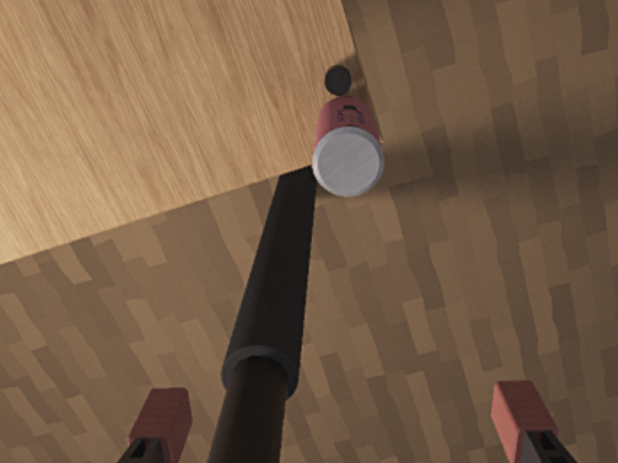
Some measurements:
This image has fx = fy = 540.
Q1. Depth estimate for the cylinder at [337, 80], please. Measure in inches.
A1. Roughly 19 inches from the viewpoint.

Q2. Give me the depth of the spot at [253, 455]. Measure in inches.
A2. 18 inches.

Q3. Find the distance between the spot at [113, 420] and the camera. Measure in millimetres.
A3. The spot at [113, 420] sits about 1603 millimetres away.

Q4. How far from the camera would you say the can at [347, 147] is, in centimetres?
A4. I'd say 39 centimetres.

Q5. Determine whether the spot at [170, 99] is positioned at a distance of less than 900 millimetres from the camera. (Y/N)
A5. Y

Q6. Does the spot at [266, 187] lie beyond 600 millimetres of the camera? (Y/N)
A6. Y

